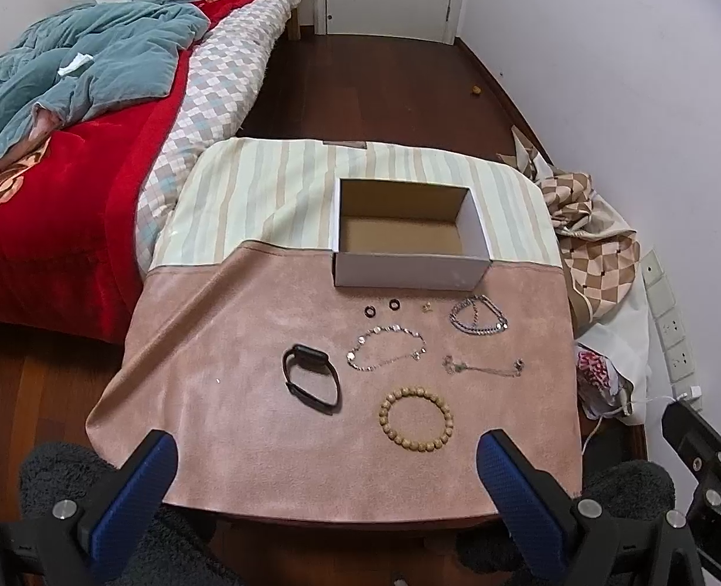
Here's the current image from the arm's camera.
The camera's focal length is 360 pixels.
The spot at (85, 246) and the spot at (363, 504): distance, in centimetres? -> around 52.9 centimetres
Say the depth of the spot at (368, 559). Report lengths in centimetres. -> around 60.8 centimetres
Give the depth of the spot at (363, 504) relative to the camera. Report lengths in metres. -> around 0.310 metres
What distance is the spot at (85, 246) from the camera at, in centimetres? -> around 43.3 centimetres
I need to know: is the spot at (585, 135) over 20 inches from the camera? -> yes
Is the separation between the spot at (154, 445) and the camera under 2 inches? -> no
